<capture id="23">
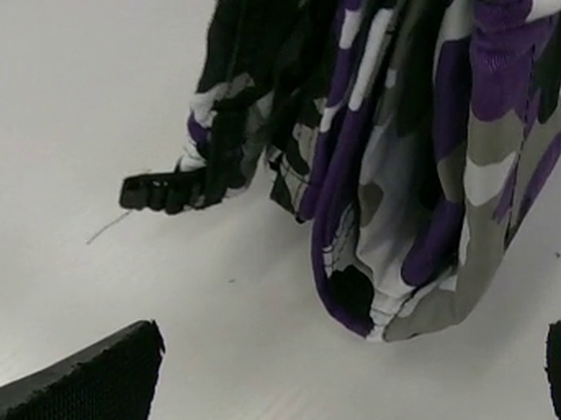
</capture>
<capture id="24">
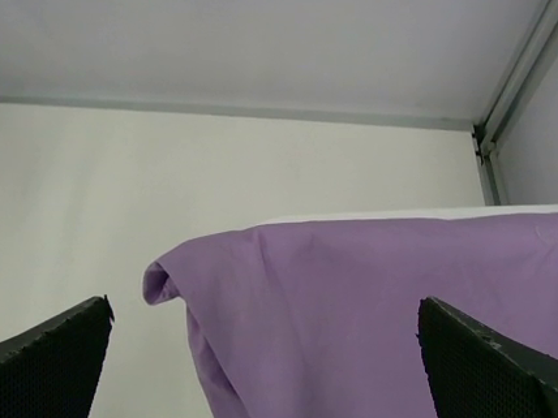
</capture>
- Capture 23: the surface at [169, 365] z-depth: 29 cm
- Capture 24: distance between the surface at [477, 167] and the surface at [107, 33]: 45 cm
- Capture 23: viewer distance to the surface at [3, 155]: 35 cm
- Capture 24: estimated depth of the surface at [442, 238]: 29 cm
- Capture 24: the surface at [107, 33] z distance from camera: 58 cm
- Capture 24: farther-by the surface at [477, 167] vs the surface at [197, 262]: 37 cm
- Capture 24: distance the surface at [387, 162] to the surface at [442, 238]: 33 cm
